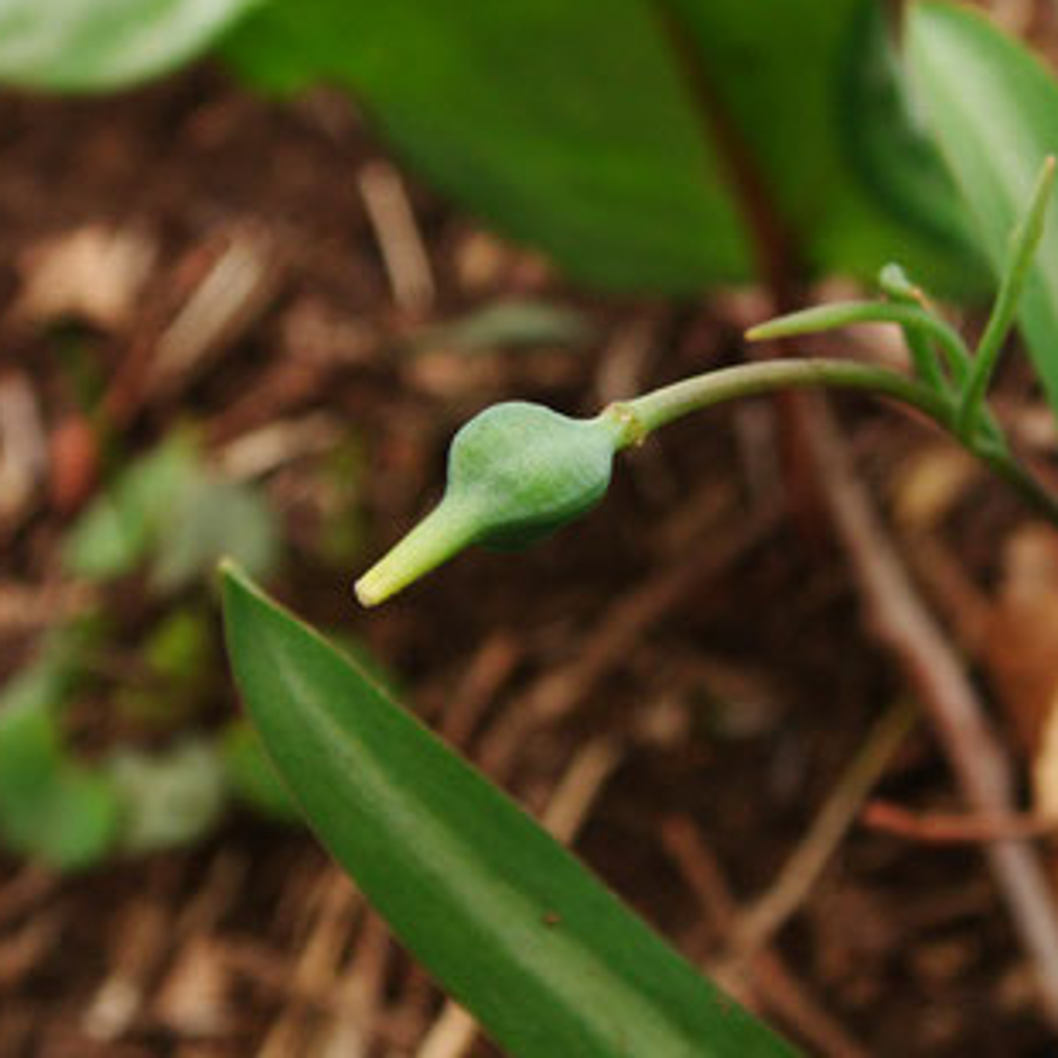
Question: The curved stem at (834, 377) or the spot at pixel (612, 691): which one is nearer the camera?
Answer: the curved stem at (834, 377)

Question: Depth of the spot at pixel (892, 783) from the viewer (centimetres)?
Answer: 39 centimetres

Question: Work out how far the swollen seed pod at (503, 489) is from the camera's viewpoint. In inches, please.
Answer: 8 inches

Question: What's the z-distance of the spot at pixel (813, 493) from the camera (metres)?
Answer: 0.42 metres

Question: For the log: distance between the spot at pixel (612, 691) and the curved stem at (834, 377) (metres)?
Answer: 0.18 metres

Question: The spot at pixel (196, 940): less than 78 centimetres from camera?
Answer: yep

